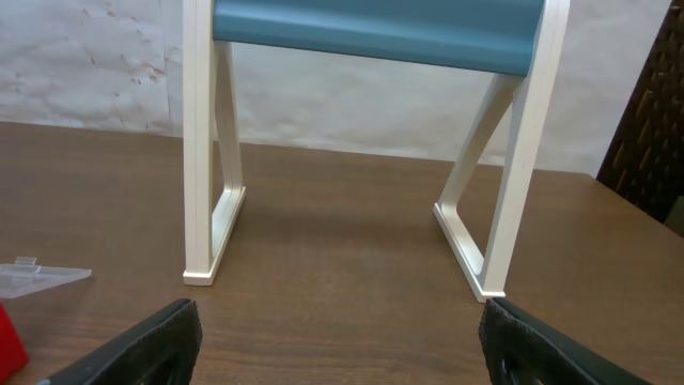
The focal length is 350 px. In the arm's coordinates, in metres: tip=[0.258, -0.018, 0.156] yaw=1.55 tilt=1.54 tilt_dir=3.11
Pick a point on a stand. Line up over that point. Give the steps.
Stand: pixel (373, 26)
Where the gripper would land: below the image
Offset right in the image ≈ 0.015 m
Offset up in the image ≈ 0.235 m
Image right, in the arm's axes = (cos(yaw), sin(yaw)) = (cos(1.55), sin(1.55)) = (0.021, 1.000)
Image up, in the arm's axes = (-sin(yaw), cos(yaw)) = (-1.000, 0.021)
Move = offset right · image right + offset up · image up = 0.015 · (0.021, 1.000) + 0.235 · (-1.000, 0.021) = (-0.235, 0.020) m
New position = tip + move = (0.258, -0.018) + (-0.235, 0.020) = (0.023, 0.002) m
Length of the move = √((-0.235)² + 0.020²) = 0.236 m
Lined up to begin with (within 0.02 m)? 0.236 ≥ 0.02, so no
